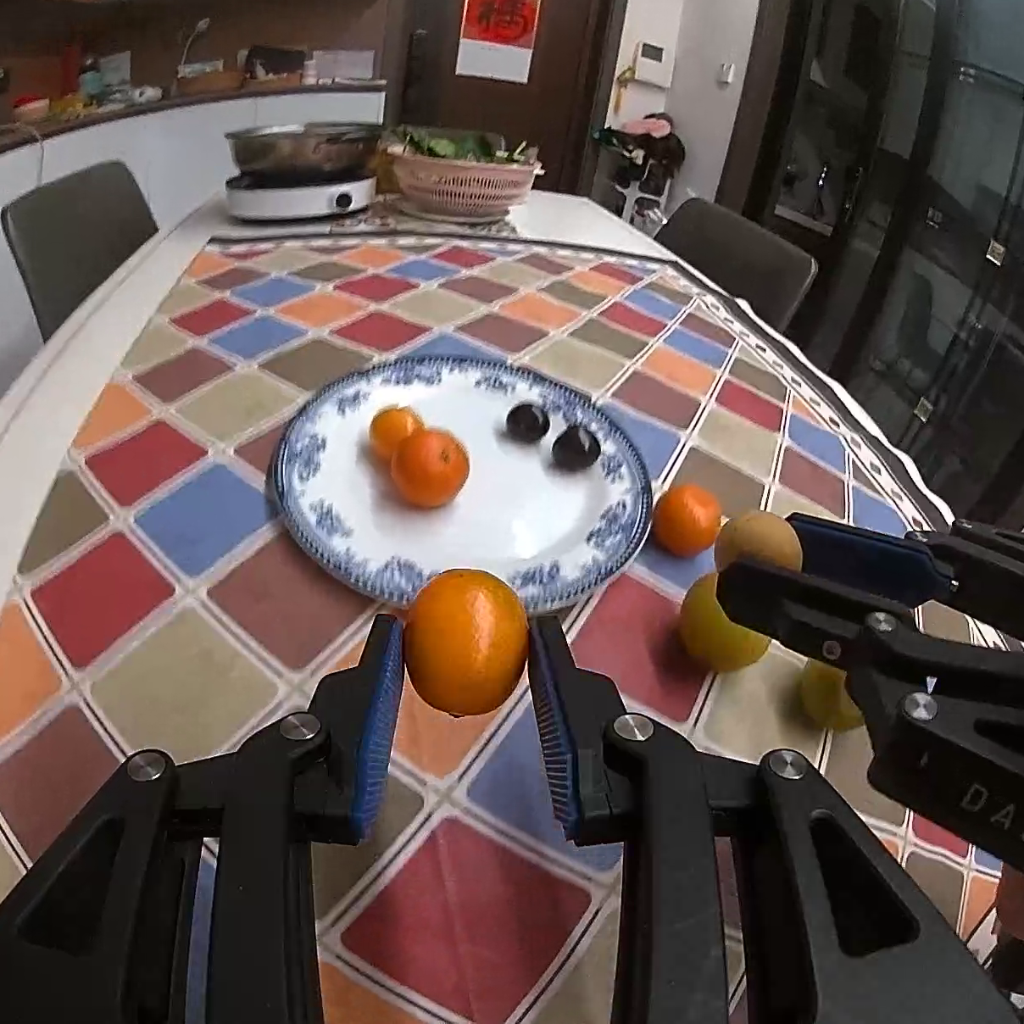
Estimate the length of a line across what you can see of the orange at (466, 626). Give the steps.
Real size ≈ 3.5 cm
Edge pixels: (466, 569), (466, 716)
Apparent size = 716 - 569 = 147 px
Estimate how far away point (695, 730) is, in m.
0.20
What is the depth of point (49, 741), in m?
0.15
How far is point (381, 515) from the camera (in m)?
0.27
